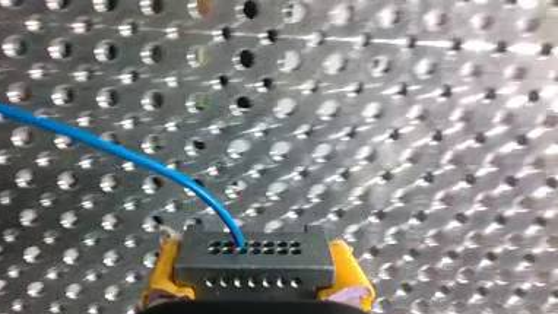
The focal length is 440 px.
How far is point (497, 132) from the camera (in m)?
0.20
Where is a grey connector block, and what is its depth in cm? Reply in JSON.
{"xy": [275, 270], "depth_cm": 11.3}
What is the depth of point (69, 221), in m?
0.22
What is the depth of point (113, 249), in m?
0.22
